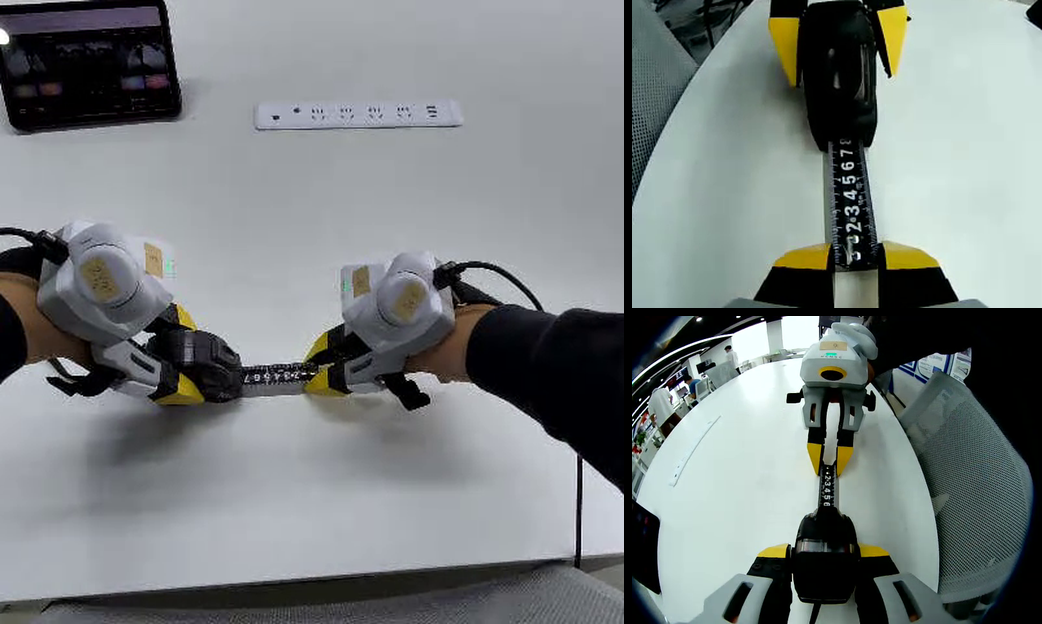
dist point (651, 224) to the tape measure @ (840, 75) - 7 inches.
viewer distance to the tape measure @ (840, 75) - 5 inches.
camera range to point (699, 297) - 4 inches.
point (947, 23) distance from point (1004, 117) - 8 inches.
sensor-to-point (947, 23) distance - 12 inches.
est. distance point (1011, 206) to point (699, 297) - 8 inches.
range to point (651, 224) - 5 inches.
